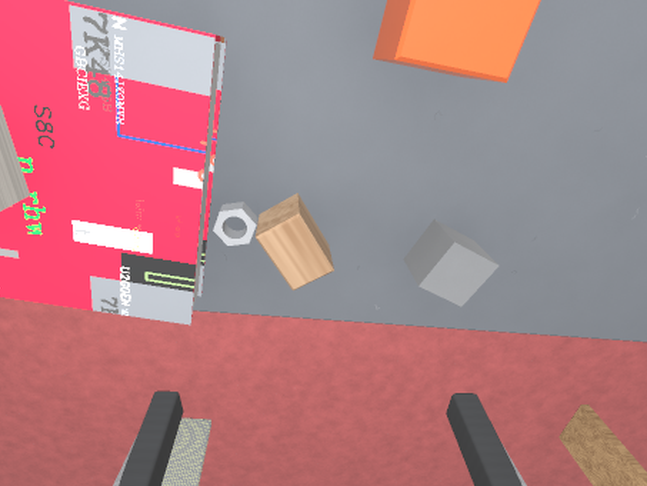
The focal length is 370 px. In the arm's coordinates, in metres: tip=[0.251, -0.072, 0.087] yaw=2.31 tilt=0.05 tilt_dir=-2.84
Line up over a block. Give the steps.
Block: at (294, 242)
Going straight down, the gripper lands at: (303, 258)
Offset right in the picture ≈ -0.005 m
Offset up in the picture ≈ 0.025 m
Picture right, in the arm's axes = (cos(yaw), sin(yaw)) = (cos(2.31), sin(2.31)) = (-0.674, 0.739)
Picture up, in the arm's axes = (-sin(yaw), cos(yaw)) = (-0.739, -0.674)
Move = offset right × picture right + offset up × picture up = -0.005 × (-0.674, 0.739) + 0.025 × (-0.739, -0.674) = (-0.015, -0.021) m
Goal = tip + move = (0.251, -0.072) + (-0.015, -0.021) = (0.236, -0.093) m
Length of the move = √((-0.015)² + (-0.021)²) = 0.026 m
Lined up already (within 0.02 m)? 0.026 ≥ 0.02, so no
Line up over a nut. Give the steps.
Nut: at (232, 233)
Going straight down, the gripper lands at: (303, 258)
Offset right in the picture ≈ -0.038 m
Offset up in the picture ≈ 0.017 m
Picture right, in the arm's axes = (cos(yaw), sin(yaw)) = (cos(2.31), sin(2.31)) = (-0.674, 0.739)
Picture up, in the arm's axes = (-sin(yaw), cos(yaw)) = (-0.739, -0.674)
Move = offset right × picture right + offset up × picture up = -0.038 × (-0.674, 0.739) + 0.017 × (-0.739, -0.674) = (0.013, -0.040) m
Goal = tip + move = (0.251, -0.072) + (0.013, -0.040) = (0.264, -0.112) m
Length of the move = √(0.013² + (-0.040)²) = 0.042 m
Lined up already (within 0.02 m)? 0.042 ≥ 0.02, so no
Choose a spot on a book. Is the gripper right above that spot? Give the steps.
Book: at (73, 142)
Going straight down, the gripper lands at: (303, 258)
Offset right in the picture ≈ -0.095 m
Offset up in the picture ≈ 0.070 m
Picture right, in the arm's axes = (cos(yaw), sin(yaw)) = (cos(2.31), sin(2.31)) = (-0.674, 0.739)
Picture up, in the arm's axes = (-sin(yaw), cos(yaw)) = (-0.739, -0.674)
Move = offset right × picture right + offset up × picture up = -0.095 × (-0.674, 0.739) + 0.070 × (-0.739, -0.674) = (0.012, -0.117) m
Goal = tip + move = (0.251, -0.072) + (0.012, -0.117) = (0.263, -0.189) m
Length of the move = √(0.012² + (-0.117)²) = 0.118 m
Lined up (within 0.02 m)? 0.118 ≥ 0.02, so no
